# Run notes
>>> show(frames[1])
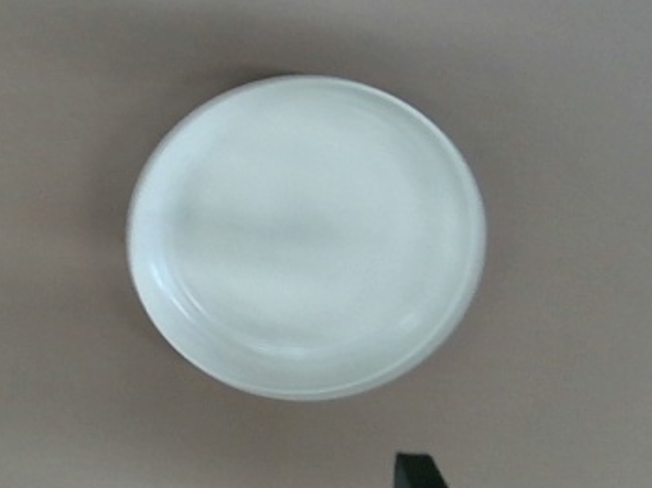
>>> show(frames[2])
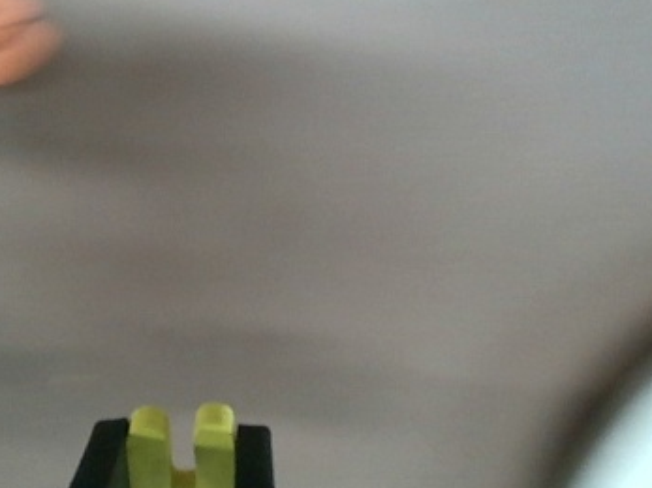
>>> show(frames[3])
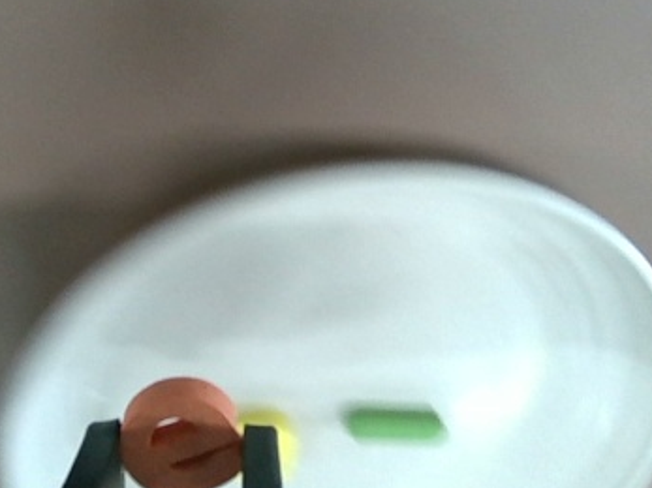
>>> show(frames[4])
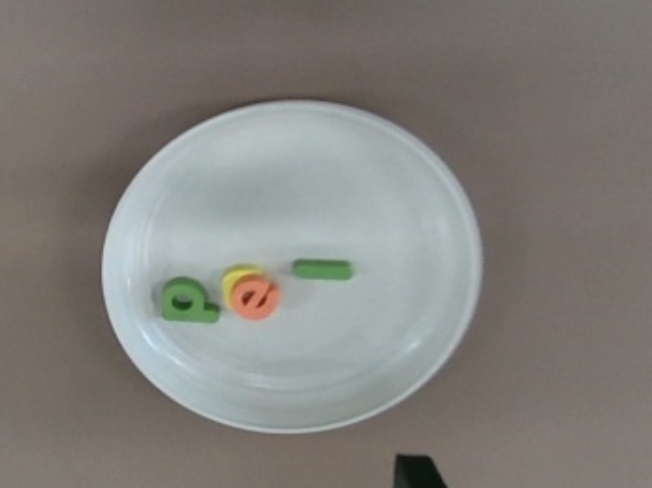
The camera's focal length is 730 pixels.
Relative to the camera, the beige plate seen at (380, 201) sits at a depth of 39.2 cm.
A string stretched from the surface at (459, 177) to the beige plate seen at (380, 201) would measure 4.3 cm.
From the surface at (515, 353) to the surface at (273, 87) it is 21.4 cm.
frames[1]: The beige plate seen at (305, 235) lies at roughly 42.8 cm from the camera.
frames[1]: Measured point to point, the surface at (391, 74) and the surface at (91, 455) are 31.9 cm apart.
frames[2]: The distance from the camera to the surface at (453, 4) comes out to 18.6 cm.
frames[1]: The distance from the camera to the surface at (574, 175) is 43.1 cm.
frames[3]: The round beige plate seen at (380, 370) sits 23.0 cm from the camera.
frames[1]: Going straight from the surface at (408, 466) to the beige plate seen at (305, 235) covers 28.9 cm.
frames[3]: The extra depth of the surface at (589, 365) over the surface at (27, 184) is 6.1 cm.
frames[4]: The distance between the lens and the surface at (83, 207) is 38.4 cm.
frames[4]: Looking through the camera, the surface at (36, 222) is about 38.6 cm away.
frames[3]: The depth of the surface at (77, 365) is 19.5 cm.
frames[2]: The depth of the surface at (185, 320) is 20.3 cm.
